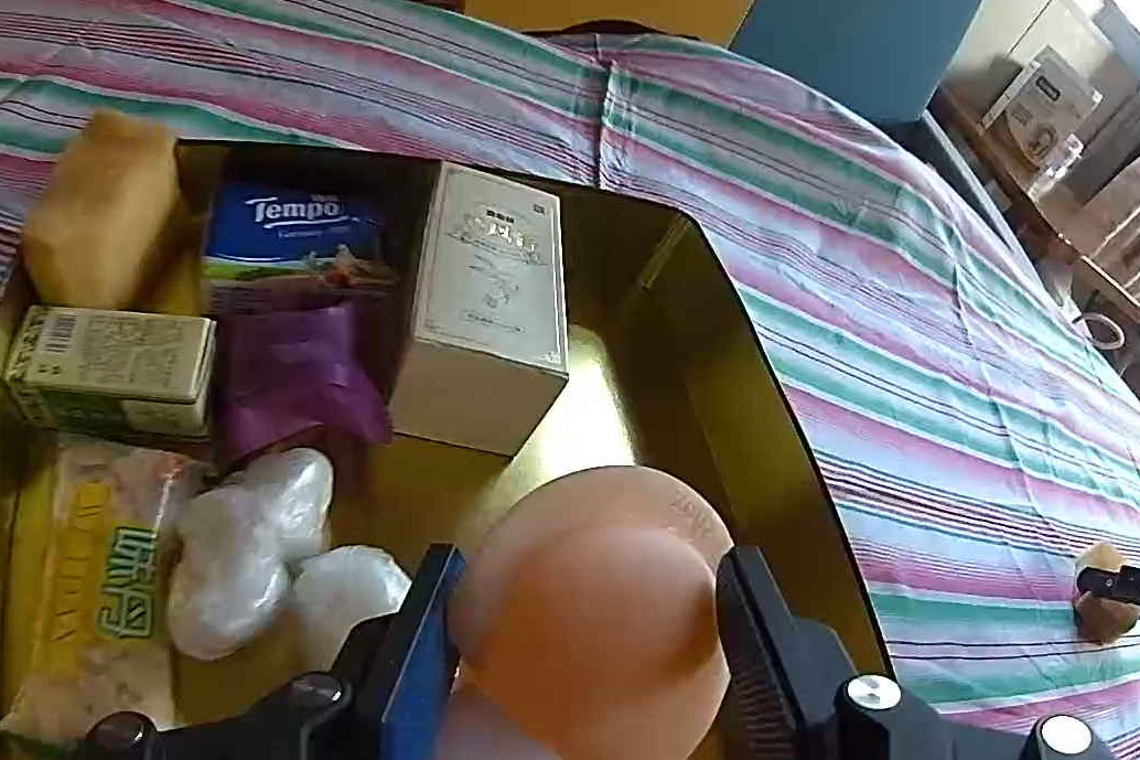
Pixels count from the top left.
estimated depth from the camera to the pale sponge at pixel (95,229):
17 cm
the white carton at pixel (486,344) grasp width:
5 cm
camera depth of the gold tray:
31 cm
